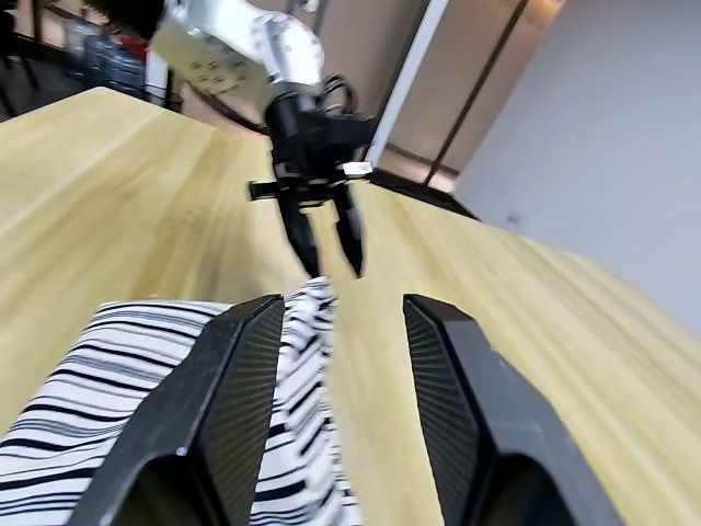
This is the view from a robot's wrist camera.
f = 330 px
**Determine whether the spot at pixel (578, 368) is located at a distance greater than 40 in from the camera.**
No

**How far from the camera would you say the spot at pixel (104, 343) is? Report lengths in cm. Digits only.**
18.1

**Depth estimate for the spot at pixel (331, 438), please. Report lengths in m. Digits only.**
0.191

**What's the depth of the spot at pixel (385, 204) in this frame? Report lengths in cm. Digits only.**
60.5

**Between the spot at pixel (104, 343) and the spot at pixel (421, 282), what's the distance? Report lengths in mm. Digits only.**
317

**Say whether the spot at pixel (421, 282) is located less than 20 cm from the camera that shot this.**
No

